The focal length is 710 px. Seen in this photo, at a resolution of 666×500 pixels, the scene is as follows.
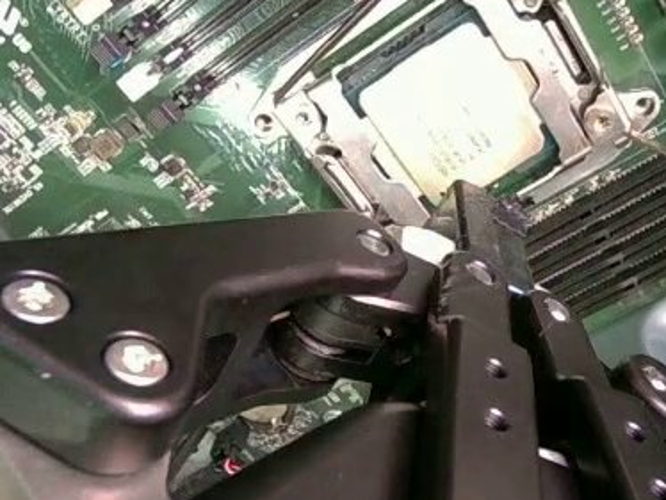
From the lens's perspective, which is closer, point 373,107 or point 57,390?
point 57,390

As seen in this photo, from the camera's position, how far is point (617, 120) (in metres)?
0.189

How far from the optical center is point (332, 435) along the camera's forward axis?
0.081 m

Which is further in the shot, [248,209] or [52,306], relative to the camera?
[248,209]

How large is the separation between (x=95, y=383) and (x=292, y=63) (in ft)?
0.473

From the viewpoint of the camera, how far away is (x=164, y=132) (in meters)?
0.217

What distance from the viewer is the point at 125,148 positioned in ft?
0.726

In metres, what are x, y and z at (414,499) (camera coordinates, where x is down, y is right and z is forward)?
(0.027, 0.009, 0.074)

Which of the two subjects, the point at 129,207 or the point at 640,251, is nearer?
the point at 640,251

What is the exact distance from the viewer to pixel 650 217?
0.204 m

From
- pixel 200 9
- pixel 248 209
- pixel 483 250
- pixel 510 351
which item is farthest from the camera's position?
pixel 248 209

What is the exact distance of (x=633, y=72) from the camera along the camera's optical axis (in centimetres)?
18.8

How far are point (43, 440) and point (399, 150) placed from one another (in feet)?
0.473

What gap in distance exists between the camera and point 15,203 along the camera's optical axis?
23.6 centimetres

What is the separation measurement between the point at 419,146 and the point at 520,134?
2.9cm

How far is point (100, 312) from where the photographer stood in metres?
0.079

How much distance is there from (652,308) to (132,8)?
18.0 cm

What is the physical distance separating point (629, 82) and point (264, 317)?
0.139 meters

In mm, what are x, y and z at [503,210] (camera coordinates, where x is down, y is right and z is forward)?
(-9, 38, 156)

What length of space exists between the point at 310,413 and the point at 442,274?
151 millimetres

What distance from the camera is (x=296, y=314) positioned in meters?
0.114

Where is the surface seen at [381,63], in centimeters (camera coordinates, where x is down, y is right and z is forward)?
(-5.1, 1.4, 19.2)

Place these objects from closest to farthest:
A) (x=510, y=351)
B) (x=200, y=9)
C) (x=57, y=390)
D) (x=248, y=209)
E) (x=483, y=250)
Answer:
(x=57, y=390), (x=510, y=351), (x=483, y=250), (x=200, y=9), (x=248, y=209)
